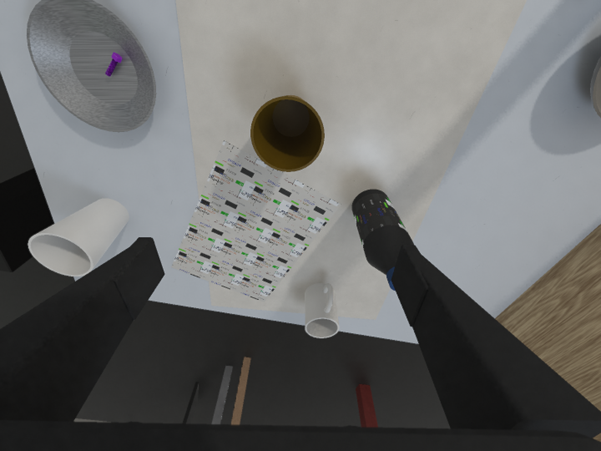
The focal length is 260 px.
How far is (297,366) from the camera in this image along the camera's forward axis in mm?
2532

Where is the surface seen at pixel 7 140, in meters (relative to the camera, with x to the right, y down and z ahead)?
(-1.470, -0.426, 1.292)

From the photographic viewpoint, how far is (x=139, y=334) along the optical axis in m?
2.249

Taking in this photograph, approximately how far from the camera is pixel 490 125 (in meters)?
0.361

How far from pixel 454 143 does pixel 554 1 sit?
167mm

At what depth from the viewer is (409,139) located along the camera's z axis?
372 millimetres

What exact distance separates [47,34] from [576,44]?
24.45 inches

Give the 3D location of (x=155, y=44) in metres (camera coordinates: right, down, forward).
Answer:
(-0.176, -0.219, 0.312)

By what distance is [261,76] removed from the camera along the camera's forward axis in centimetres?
32.9

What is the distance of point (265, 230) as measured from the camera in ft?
1.531

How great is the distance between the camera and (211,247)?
0.492 metres

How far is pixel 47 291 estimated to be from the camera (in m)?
1.942

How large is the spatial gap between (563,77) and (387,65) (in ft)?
0.742

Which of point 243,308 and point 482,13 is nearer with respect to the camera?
point 482,13

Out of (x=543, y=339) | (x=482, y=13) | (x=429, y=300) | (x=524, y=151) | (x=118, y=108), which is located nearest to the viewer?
(x=429, y=300)

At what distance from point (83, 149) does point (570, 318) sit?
0.867m

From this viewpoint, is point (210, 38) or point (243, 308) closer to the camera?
point (210, 38)
